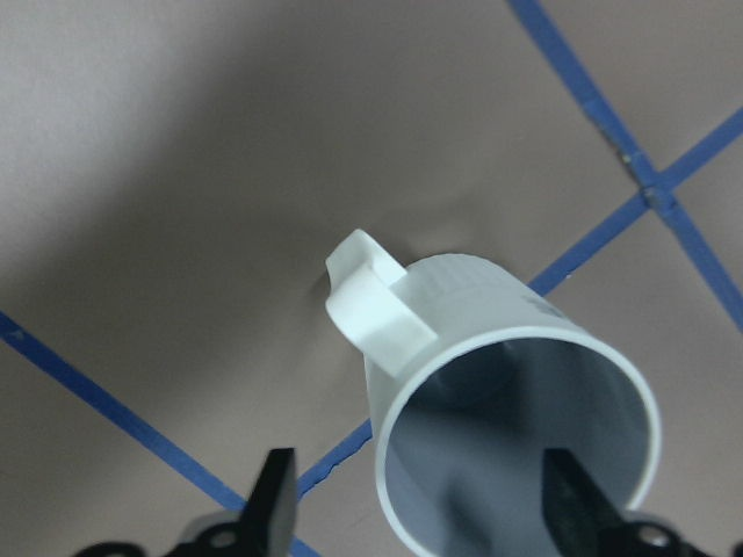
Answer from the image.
**Question:** is the gripper right of the mug at <483, 377>
**Answer:** nope

**Question:** What up/down adjustment of the end effector, in its own frame, centers it on the mug at <483, 377> in inches?
**Answer:** Should be 0.1 inches up.

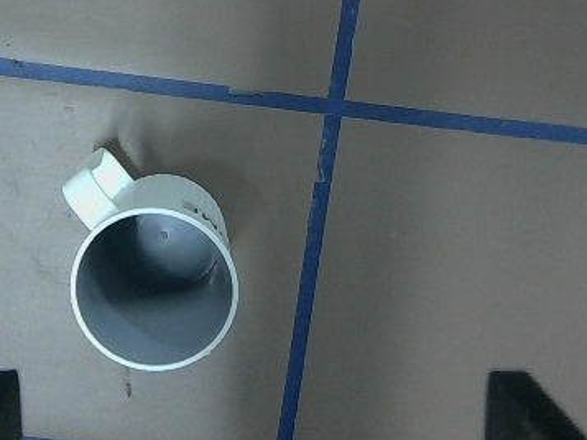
**Question:** is the gripper right of the mug at <153, 273>
**Answer:** yep

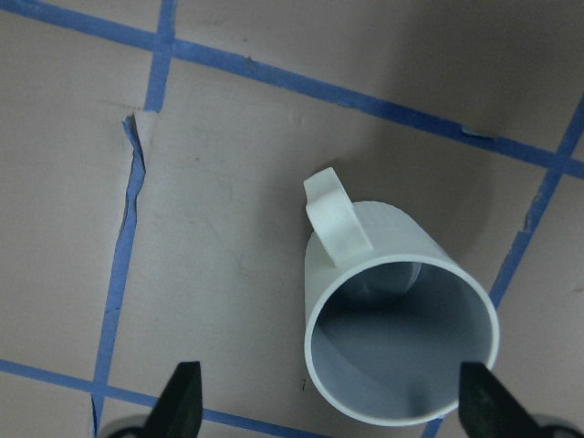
**Question:** is the gripper right of the mug at <396, 314>
**Answer:** nope

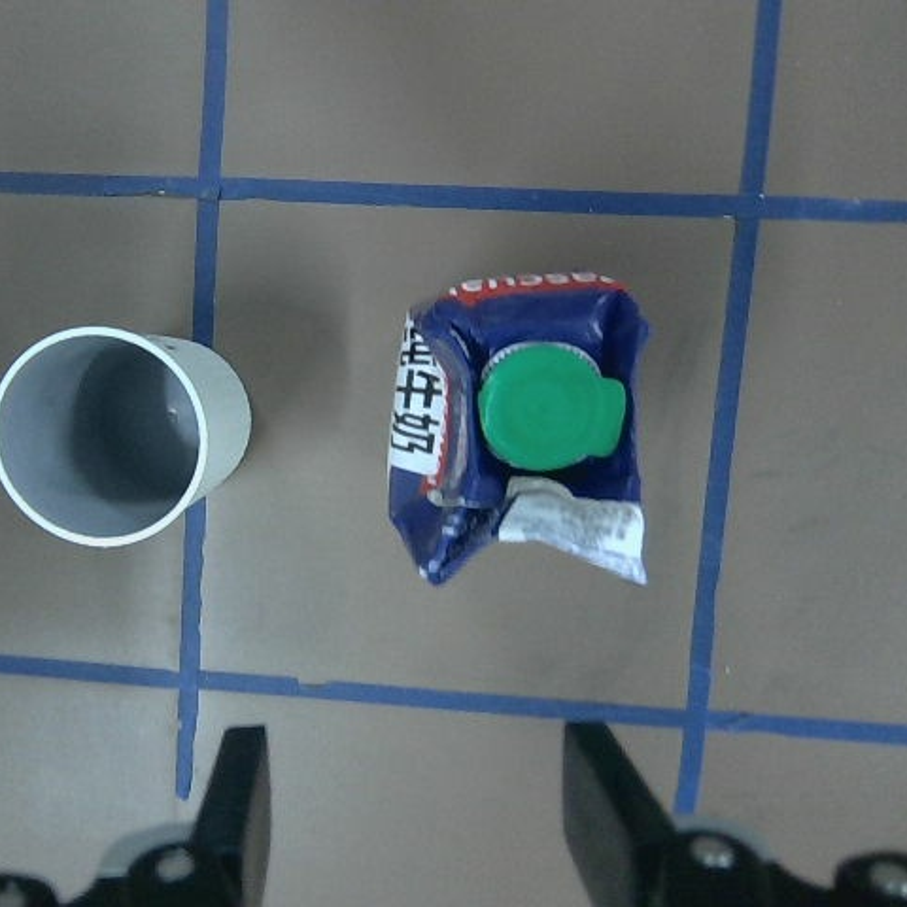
**Question:** is the gripper right of the mug at <112, 426>
**Answer:** yep

